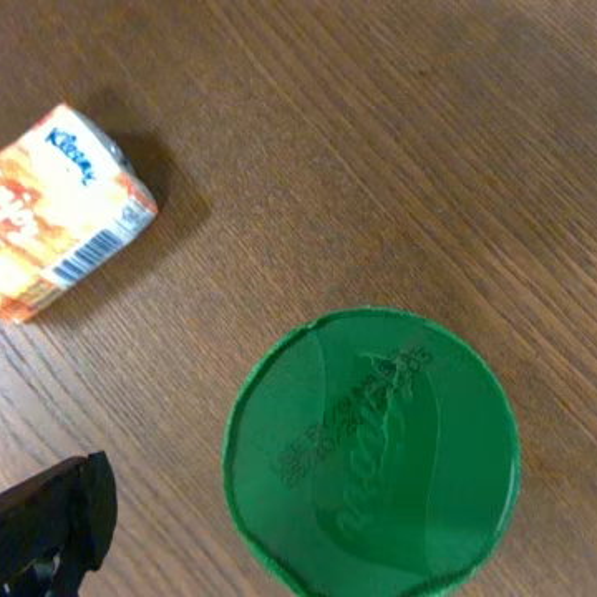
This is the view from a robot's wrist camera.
- up/down move to align with the barcode at pixel <101, 246> (tool frame): up: 0.3 centimetres
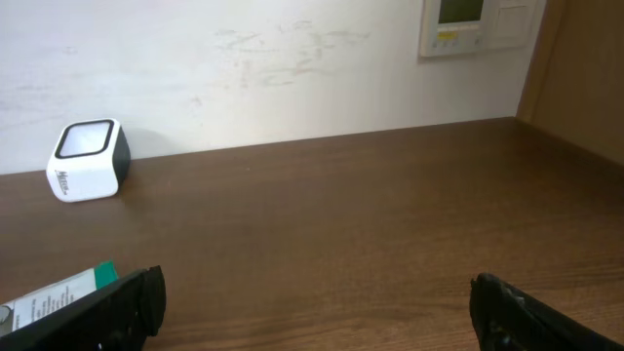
- up/down move to align with the pale green packet at pixel <24, 310> (tool frame): down: 15.8 centimetres
